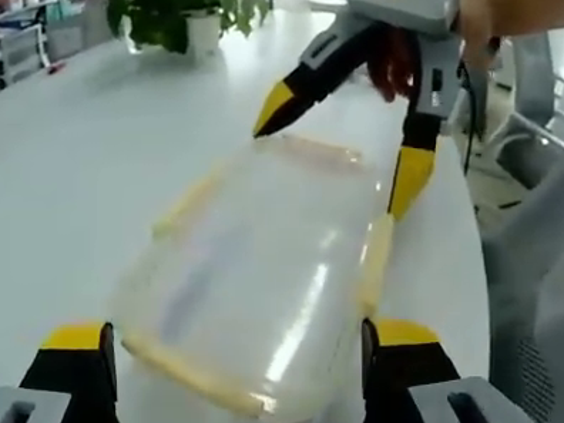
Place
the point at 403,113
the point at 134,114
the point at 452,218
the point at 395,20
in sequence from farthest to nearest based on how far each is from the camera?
1. the point at 403,113
2. the point at 134,114
3. the point at 452,218
4. the point at 395,20

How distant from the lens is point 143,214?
0.834ft

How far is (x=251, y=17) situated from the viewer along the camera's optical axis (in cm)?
62.3

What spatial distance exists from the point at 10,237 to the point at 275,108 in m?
0.284

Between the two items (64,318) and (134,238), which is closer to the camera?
(64,318)

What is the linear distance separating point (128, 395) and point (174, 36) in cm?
64.2

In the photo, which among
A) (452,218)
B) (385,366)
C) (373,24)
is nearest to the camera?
(385,366)

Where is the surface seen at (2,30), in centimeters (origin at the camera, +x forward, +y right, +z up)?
(230.7, -395.9, 255.4)

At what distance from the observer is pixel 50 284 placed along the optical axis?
7.34 inches

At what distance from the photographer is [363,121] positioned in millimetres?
414

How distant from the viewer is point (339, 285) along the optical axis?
7.60 inches

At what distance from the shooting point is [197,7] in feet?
1.672

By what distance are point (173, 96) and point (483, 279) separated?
503mm

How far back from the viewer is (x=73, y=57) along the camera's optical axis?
0.777m

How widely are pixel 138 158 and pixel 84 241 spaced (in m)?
0.131

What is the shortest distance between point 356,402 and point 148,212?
22.7 centimetres

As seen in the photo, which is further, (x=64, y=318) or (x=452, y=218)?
(x=452, y=218)

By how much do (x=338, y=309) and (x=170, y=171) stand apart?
22.2 centimetres

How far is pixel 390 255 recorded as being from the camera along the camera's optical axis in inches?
9.41

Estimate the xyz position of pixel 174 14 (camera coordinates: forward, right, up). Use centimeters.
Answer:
(49.9, -21.1, 40.5)

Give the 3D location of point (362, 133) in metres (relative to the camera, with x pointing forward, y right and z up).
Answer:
(0.387, 0.110, 0.102)

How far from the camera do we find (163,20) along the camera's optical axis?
0.510m

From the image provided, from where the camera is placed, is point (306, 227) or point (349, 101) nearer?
point (306, 227)
